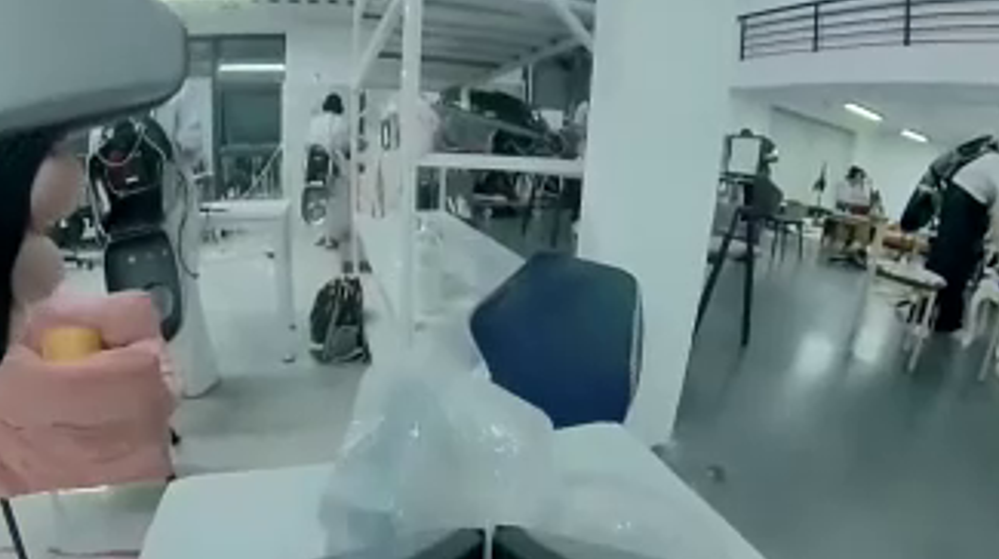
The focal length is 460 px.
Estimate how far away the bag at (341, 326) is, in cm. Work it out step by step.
Real size: about 43.0 cm
Edges: (341, 277), (341, 360)
Size in pixels = 360 - 277 = 83 px
Depth = focal length * real size / size in pixels = 460 * 43.0 / 83 = 238.3 cm
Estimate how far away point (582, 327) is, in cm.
98.3
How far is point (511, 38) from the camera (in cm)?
151.8
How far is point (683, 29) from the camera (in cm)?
93.9
